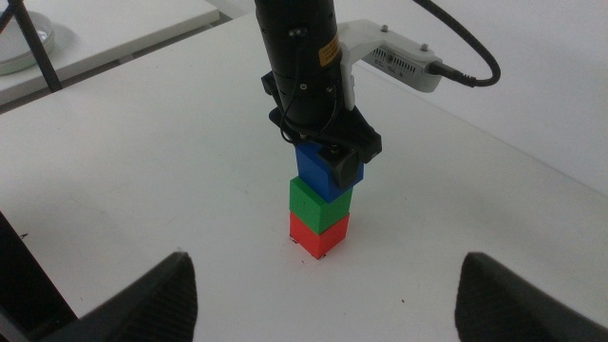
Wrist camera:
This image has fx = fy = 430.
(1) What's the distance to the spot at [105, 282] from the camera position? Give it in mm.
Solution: 485
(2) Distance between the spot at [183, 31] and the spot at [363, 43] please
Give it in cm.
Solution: 65.0
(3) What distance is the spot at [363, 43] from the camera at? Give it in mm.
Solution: 338
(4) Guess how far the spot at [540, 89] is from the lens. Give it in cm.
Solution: 59.0
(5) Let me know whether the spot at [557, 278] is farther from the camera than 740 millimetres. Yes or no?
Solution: no
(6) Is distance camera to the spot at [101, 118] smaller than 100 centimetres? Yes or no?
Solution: yes
